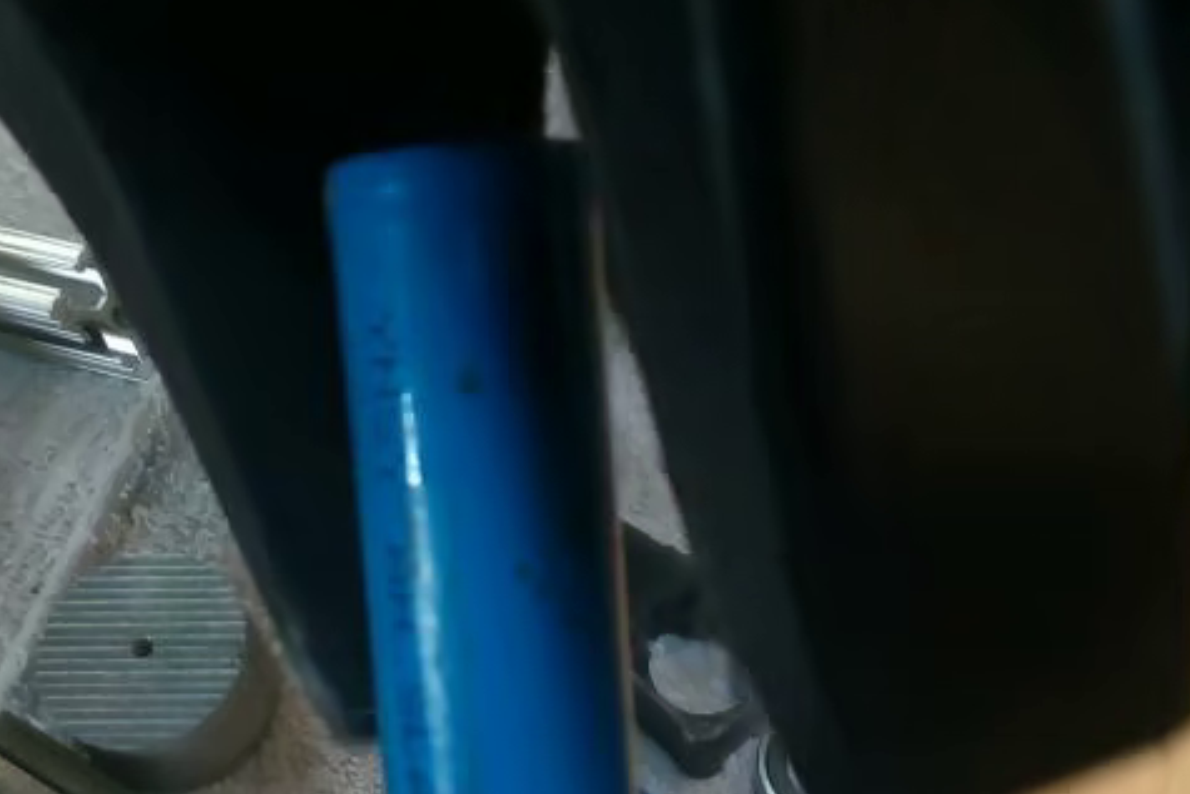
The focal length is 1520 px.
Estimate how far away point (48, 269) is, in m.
0.399
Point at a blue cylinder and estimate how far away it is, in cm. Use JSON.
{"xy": [492, 639], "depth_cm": 7.7}
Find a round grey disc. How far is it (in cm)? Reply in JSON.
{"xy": [141, 667], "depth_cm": 33.2}
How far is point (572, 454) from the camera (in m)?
0.077
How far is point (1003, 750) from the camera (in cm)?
7.3
